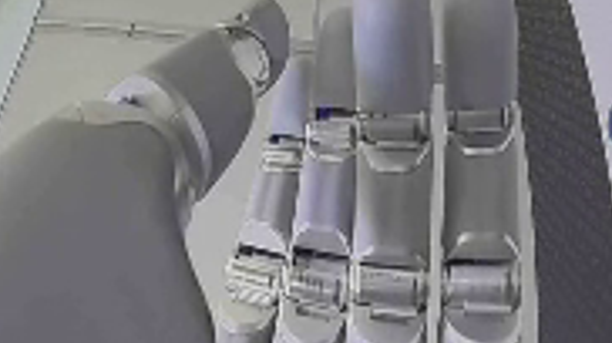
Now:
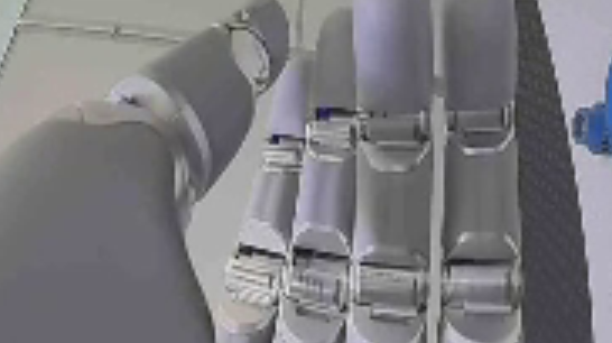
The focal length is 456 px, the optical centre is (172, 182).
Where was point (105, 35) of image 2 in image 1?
[122, 33]
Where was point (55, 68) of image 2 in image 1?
[72, 67]
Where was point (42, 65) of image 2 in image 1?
[59, 64]
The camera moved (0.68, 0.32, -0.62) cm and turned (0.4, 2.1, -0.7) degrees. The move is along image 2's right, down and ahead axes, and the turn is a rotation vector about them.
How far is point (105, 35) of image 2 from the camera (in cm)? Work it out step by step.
In image 1: (122, 33)
Lens distortion: too large to triangulate
Depth by eye ≈ 132.3 cm
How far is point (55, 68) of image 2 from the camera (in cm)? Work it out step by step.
In image 1: (72, 67)
Lens distortion: too large to triangulate
Depth by eye ≈ 132.2 cm
